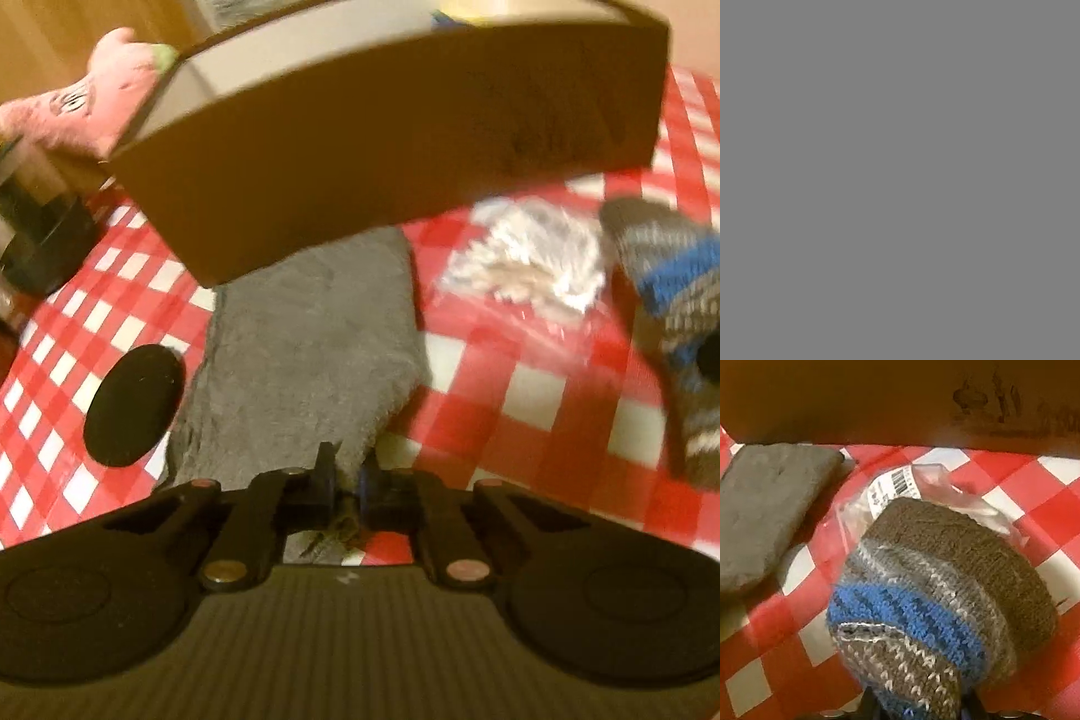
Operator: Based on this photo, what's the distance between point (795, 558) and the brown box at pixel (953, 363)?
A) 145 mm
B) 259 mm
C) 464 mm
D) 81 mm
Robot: A
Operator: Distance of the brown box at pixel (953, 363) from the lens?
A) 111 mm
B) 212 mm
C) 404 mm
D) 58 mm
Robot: B
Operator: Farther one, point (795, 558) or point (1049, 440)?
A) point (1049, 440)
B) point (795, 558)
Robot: B
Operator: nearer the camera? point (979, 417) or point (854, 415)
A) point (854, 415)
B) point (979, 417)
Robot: B
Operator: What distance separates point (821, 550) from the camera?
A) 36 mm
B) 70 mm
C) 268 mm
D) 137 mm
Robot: C
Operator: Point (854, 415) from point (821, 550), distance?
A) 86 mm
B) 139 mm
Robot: A
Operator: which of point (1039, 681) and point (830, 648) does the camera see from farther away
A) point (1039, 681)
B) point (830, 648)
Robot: B
